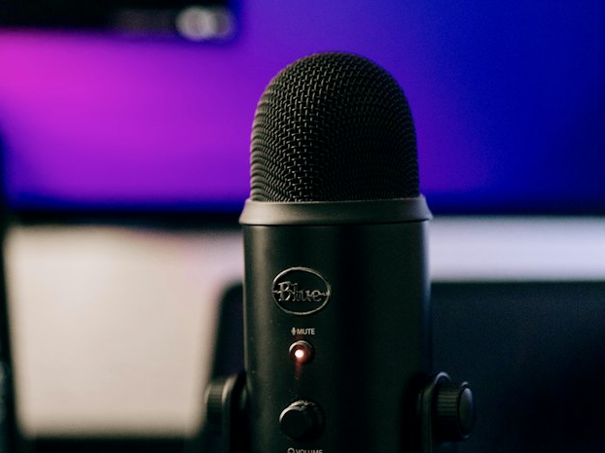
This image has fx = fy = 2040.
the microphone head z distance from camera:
76.1 cm.
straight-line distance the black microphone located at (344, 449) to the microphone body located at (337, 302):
5.5 cm.
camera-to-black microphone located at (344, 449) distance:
75.4 cm.
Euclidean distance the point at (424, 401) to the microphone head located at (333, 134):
10.5 cm.
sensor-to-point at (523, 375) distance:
98.0 cm.
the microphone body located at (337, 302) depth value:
75.2 cm.
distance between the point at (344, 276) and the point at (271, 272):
2.8 cm.
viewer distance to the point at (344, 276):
75.1 cm.
